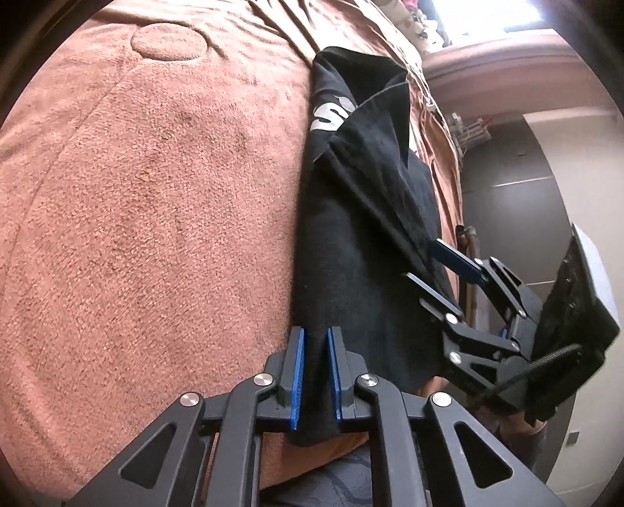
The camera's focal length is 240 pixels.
Question: The spot at pixel (278, 227) — depth, in cm? Answer in JSON.
Answer: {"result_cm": 14.5}

Question: depth of the brown blanket at (148, 202)
(Unit: cm) Answer in JSON.
Answer: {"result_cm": 8.8}

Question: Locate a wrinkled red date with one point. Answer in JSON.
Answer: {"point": null}

